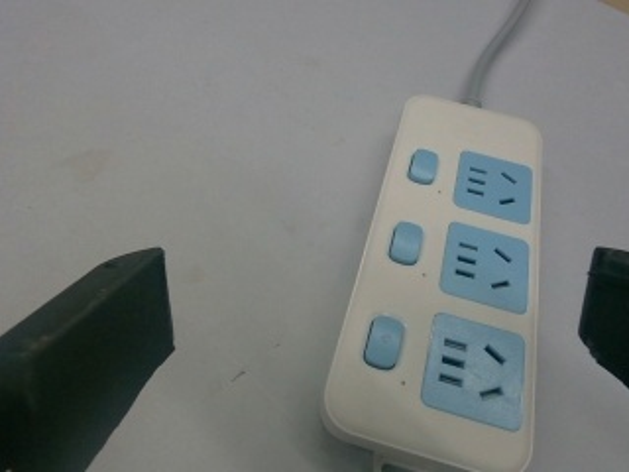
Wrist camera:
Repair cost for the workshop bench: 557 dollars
Q: Depth of the point at (x=295, y=280) from the viewer?
A: 0.194 m
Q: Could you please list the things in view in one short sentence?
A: A white and blue power strip with a grey cord lies on a pale surface, with dark gripper fingers at the edges.
Q: How much extra distance from the camera does the point at (x=427, y=179) have compared with the white power strip at pixel (x=451, y=286)?
A: 0.025 m
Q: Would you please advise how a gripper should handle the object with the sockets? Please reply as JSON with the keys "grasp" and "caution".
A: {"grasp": "Hold it gently by the long sides of its body", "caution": "Avoid pulling on the cord or pressing the switches"}
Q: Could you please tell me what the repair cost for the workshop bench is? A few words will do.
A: 557 dollars
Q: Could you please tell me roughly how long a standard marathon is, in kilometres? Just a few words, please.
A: About 42.2 kilometres
Q: Can you tell how much farther the camera is from the point at (x=567, y=331) than from the point at (x=521, y=354)?
A: 0.036 m
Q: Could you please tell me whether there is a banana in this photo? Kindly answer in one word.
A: No
